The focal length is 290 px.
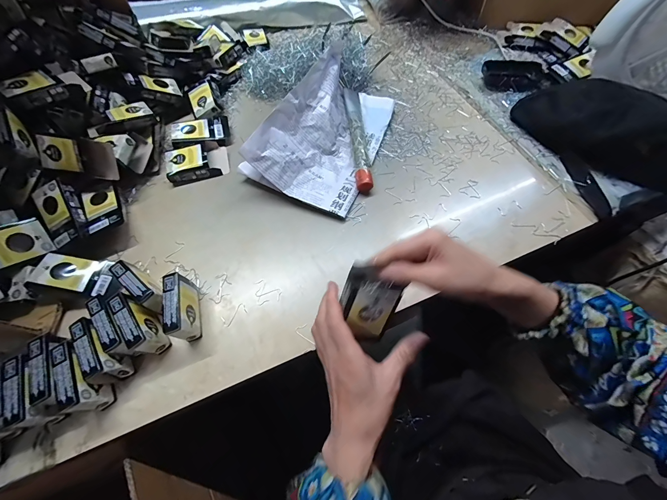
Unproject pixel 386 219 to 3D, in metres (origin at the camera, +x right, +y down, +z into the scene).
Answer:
(0.082, -0.047, 0.446)

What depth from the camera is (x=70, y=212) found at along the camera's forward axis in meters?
0.402

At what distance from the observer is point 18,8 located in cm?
45.5

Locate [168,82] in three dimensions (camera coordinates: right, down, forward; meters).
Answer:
(-0.311, -0.315, 0.546)

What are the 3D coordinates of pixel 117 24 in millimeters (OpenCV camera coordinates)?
(-396, -414, 533)

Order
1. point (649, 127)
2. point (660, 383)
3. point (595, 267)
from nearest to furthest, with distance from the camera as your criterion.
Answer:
point (660, 383) → point (649, 127) → point (595, 267)

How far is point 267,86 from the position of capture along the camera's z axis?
57.1cm

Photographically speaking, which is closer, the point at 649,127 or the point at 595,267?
the point at 649,127

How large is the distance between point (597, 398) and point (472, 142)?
1.336 feet

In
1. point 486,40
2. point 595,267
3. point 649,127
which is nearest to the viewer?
point 649,127

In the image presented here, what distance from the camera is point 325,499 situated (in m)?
0.247

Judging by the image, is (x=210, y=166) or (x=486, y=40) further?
(x=486, y=40)

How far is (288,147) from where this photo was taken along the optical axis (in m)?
0.449

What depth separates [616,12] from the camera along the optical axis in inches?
17.66

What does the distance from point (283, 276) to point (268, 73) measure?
40.7 centimetres

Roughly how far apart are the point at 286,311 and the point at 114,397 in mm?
222

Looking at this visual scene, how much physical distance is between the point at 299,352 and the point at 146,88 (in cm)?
52.6

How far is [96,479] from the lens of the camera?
535 millimetres

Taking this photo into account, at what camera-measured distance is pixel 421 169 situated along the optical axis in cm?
49.0

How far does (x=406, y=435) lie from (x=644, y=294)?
0.472 m

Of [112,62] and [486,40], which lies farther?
[486,40]

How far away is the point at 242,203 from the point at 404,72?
441 mm

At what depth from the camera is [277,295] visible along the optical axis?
1.299 feet
